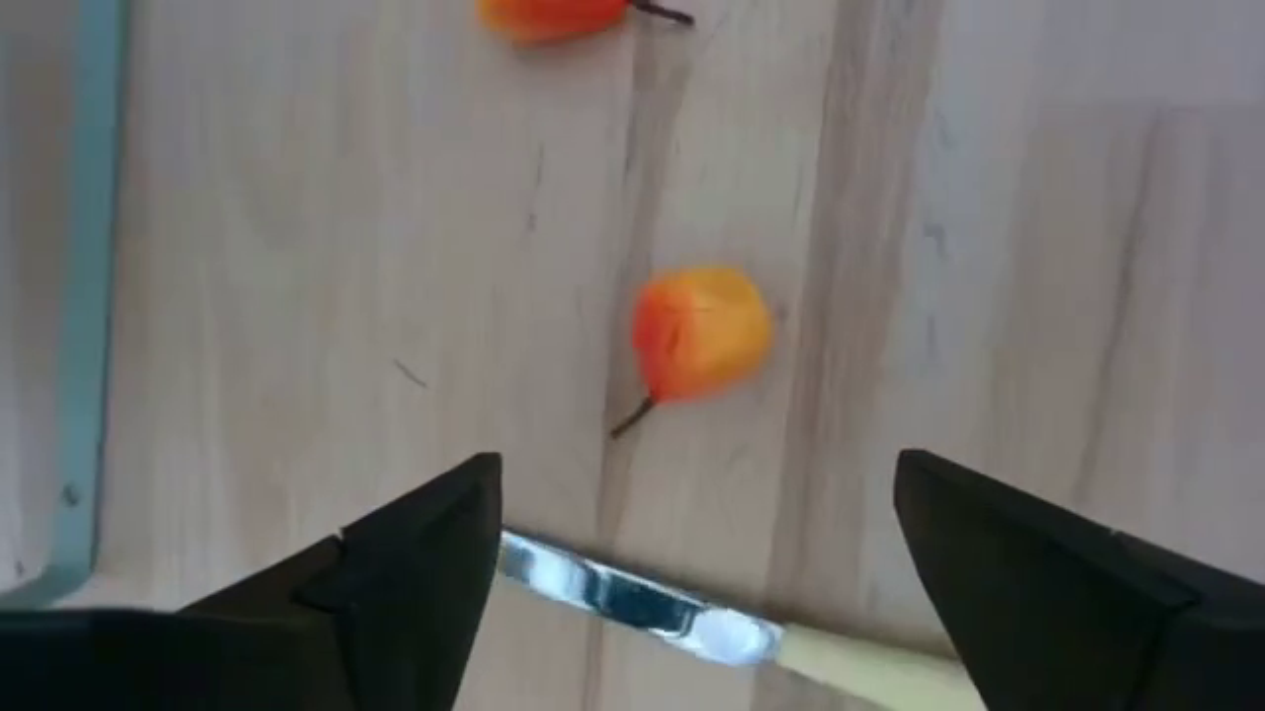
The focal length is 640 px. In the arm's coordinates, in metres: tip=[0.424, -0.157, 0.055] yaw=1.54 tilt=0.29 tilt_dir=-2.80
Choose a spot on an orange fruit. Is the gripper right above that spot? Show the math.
Orange fruit: pixel (696, 332)
Spot straight below the gripper: (701, 422)
Gap right in the picture ≈ -0.001 m
Gap up in the picture ≈ 0.023 m
Picture right, in the arm's axes = (cos(yaw), sin(yaw)) = (cos(1.54), sin(1.54)) = (0.031, 1.000)
Picture up, in the arm's axes = (-sin(yaw), cos(yaw)) = (-1.000, 0.031)
Move = gap right × picture right + gap up × picture up = -0.001 × (0.031, 1.000) + 0.023 × (-1.000, 0.031) = (-0.023, 0.000) m
Goal = tip + move = (0.424, -0.157) + (-0.023, 0.000) = (0.401, -0.157) m
Distance to move = √((-0.023)² + 0.000²) = 0.023 m
Lined up (within 0.02 m)? 0.023 ≥ 0.02, so no
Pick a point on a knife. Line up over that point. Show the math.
Knife: pixel (633, 593)
Spot straight below the gripper: (701, 422)
Gap right in the picture ≈ -0.017 m
Gap up in the picture ≈ -0.044 m
Picture right, in the arm's axes = (cos(yaw), sin(yaw)) = (cos(1.54), sin(1.54)) = (0.031, 1.000)
Picture up, in the arm's axes = (-sin(yaw), cos(yaw)) = (-1.000, 0.031)
Move = gap right × picture right + gap up × picture up = -0.017 × (0.031, 1.000) + (-0.044) × (-1.000, 0.031) = (0.043, -0.018) m
Goal = tip + move = (0.424, -0.157) + (0.043, -0.018) = (0.467, -0.175) m
Distance to move = √(0.043² + (-0.018)²) = 0.047 m
Lined up already (within 0.02 m)? 0.047 ≥ 0.02, so no
